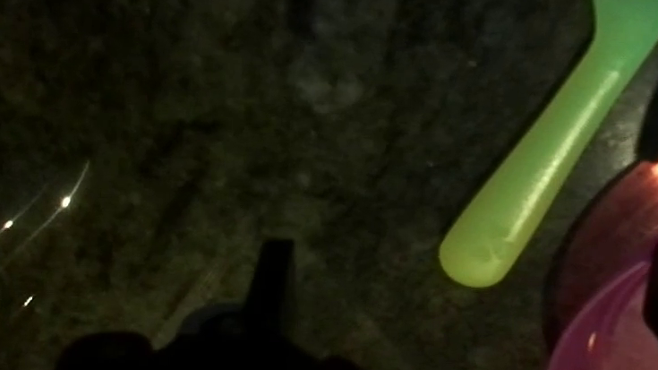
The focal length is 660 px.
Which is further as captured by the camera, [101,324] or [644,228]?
[101,324]

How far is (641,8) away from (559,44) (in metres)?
0.020

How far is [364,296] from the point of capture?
0.244 meters

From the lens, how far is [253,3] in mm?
188

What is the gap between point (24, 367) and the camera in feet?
1.243

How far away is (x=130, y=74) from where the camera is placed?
22.1 cm

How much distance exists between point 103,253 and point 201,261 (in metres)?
0.051

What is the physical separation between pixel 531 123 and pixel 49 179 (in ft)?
0.627

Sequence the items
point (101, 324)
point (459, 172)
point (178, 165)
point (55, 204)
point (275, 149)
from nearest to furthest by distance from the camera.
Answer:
point (459, 172), point (275, 149), point (178, 165), point (55, 204), point (101, 324)

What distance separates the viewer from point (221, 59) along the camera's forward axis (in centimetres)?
20.4

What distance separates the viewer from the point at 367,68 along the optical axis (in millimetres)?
188

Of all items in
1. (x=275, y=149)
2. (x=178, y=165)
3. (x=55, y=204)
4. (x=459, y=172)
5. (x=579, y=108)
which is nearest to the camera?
(x=579, y=108)

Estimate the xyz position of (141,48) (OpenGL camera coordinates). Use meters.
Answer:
(-0.060, 0.043, -0.212)

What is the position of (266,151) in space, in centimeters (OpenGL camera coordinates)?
(-2.1, 1.1, -21.9)

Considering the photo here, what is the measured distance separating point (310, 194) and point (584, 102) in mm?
94

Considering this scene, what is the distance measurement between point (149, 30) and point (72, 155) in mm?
74

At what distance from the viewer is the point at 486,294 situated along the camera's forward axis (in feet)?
0.728

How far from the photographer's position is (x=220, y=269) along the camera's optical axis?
26.5 cm

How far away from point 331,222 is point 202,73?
2.59 inches

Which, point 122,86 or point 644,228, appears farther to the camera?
point 122,86

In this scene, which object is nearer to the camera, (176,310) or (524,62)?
(524,62)

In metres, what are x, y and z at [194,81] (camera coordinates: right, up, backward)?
(-0.043, 0.033, -0.213)

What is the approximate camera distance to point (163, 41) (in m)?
0.208
